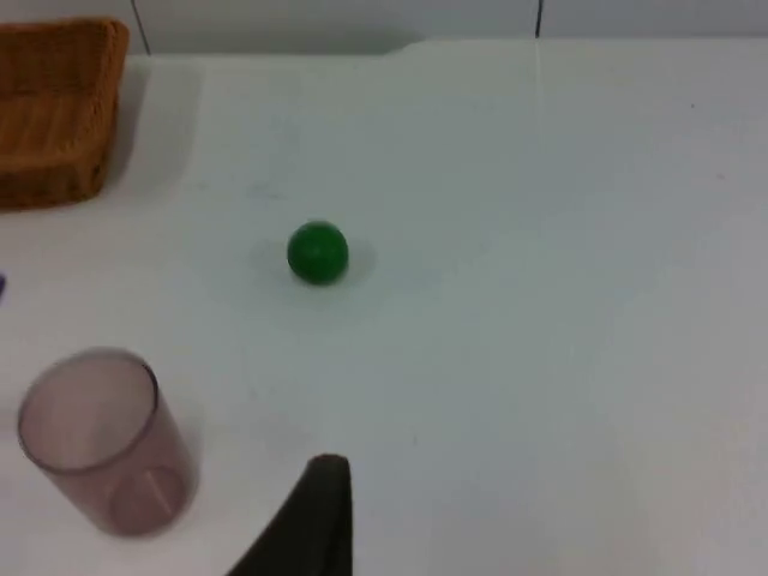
Q: The basket seen at x=55, y=108 is how far from the camera in mm?
A: 687
Q: The cup seen at x=114, y=438 is how far from the camera in mm?
A: 423
Q: Figure out the length of the cup seen at x=114, y=438. [mm]
A: 106
Q: Estimate the distance that separates the cup seen at x=114, y=438 and the basket seen at x=55, y=108. [mm]
A: 400
